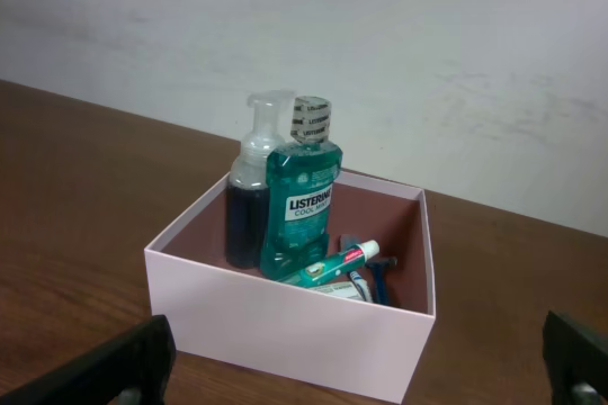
How far in front of the tool tip does the green mouthwash bottle at (303, 162) sit along the approach axis, ignoring sideways offset? (Unit: centimetres) Leave out the unit. 21.9
Whether the green mouthwash bottle at (303, 162) is to the gripper's right. Return a boolean. False
